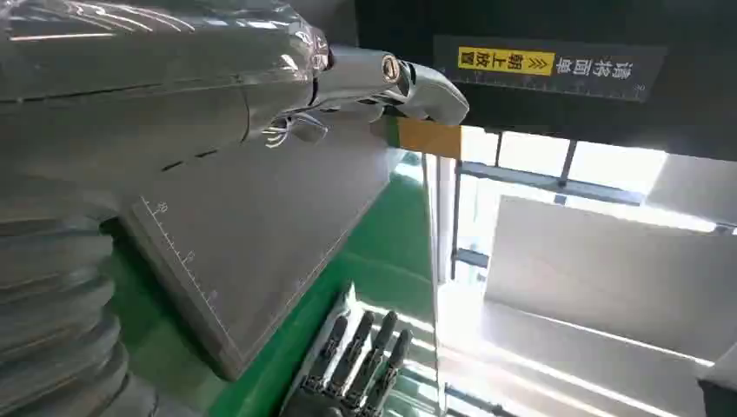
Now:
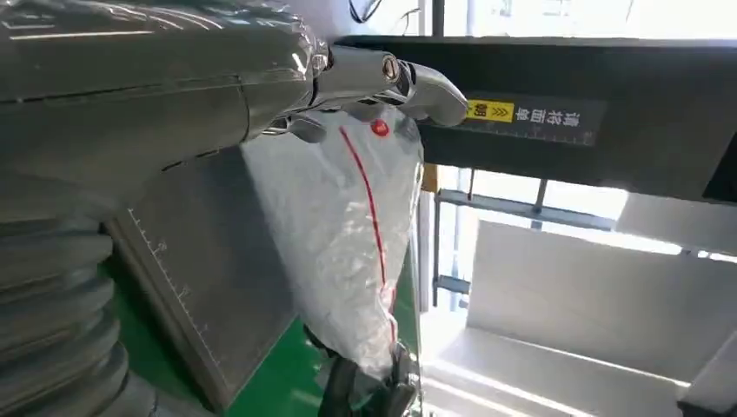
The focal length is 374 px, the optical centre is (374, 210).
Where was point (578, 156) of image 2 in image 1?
[626, 115]
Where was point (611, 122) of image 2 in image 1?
[670, 74]
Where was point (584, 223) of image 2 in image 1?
[612, 198]
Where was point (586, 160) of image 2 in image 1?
[634, 119]
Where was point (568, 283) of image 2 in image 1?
[591, 259]
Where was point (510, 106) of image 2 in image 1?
[550, 56]
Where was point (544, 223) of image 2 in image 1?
[569, 197]
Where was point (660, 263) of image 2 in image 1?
[691, 241]
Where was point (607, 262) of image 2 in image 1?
[634, 239]
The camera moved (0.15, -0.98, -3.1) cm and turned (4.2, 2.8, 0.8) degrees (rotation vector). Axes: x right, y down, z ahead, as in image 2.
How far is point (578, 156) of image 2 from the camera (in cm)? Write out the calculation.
In image 1: (626, 115)
Lens distortion: small
With the camera's turn undone = (626, 115) rotated by (-4.2, -2.8, -0.8) degrees = (596, 143)
Disparity in x = 596 - 578 = 18 px
Pixels from centre = 596 - 374 = 222 px
Depth = (focal length * move right - pixels from centre * move ahead) / disparity = (374 * 0.15 - 222 * (-3.1)) / 18 = (56.1 - (-688.2)) / 18 = 744.3 / 18 = 41.3 cm
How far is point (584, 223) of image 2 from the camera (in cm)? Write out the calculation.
In image 1: (612, 198)
Lens distortion: small
With the camera's turn undone = (612, 198) rotated by (-4.2, -2.8, -0.8) degrees = (587, 222)
Disparity in x = 587 - 584 = 3 px, too small to triangulate
Estimated depth: about 264.0 cm
